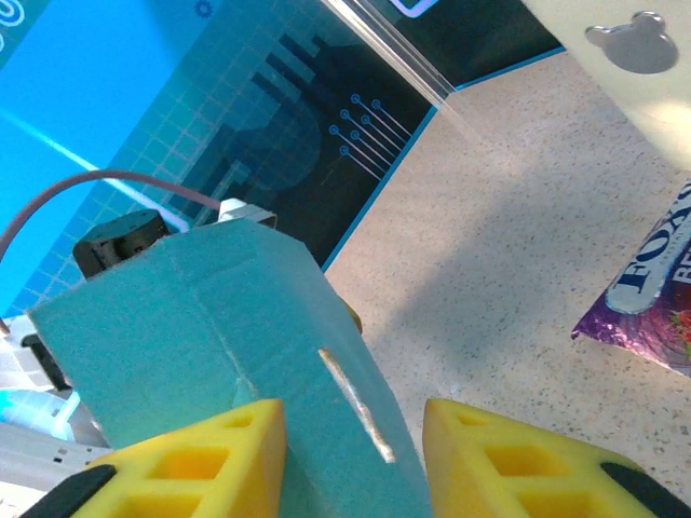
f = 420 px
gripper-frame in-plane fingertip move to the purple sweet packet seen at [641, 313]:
16 cm to the right; 5 cm down
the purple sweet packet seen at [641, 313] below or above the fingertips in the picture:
above
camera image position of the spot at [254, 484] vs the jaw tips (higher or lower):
lower
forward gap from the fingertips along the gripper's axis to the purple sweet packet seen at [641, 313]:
12 cm
